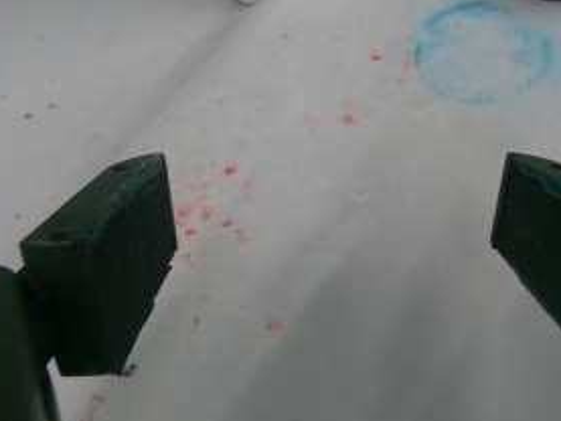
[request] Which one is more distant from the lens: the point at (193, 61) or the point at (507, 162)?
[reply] The point at (193, 61)
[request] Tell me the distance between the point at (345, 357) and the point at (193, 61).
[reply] Approximately 13.8cm
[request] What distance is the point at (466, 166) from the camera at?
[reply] Approximately 13.3cm
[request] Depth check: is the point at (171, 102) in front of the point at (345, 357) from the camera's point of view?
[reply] No
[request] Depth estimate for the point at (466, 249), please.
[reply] Approximately 12.2cm
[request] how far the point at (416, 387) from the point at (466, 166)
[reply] Approximately 6.7cm
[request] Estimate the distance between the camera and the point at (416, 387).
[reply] Approximately 11.0cm
